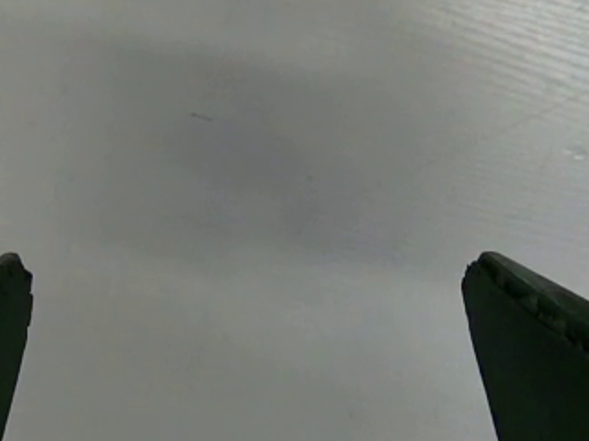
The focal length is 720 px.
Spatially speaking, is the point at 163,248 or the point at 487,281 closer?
the point at 487,281

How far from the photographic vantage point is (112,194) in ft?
1.020

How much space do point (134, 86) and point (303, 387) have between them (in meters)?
0.152

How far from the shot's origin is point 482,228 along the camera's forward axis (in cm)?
29.4

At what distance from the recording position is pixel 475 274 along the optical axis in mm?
147

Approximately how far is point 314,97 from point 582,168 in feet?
0.352

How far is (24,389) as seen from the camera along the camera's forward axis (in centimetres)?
34.8

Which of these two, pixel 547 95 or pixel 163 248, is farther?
pixel 163 248

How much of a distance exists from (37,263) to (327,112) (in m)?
0.151

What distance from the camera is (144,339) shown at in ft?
1.086

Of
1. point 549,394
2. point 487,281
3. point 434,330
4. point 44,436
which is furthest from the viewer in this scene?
point 44,436

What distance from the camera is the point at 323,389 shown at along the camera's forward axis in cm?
32.6

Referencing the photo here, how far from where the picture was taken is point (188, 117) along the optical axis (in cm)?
29.6

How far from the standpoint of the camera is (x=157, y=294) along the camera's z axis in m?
0.323

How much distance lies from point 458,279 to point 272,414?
0.105 metres

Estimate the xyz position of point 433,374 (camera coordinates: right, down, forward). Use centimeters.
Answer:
(5.9, 6.5, 31.7)

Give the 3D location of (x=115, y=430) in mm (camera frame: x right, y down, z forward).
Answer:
(-86, 100, 349)

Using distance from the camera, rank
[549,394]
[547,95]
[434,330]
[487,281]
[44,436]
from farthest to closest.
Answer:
[44,436] → [434,330] → [547,95] → [487,281] → [549,394]

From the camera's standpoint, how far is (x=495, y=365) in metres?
0.136

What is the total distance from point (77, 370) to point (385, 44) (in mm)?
207

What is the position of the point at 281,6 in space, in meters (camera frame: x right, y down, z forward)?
(-0.005, -0.085, 0.277)

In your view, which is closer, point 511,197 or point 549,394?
point 549,394
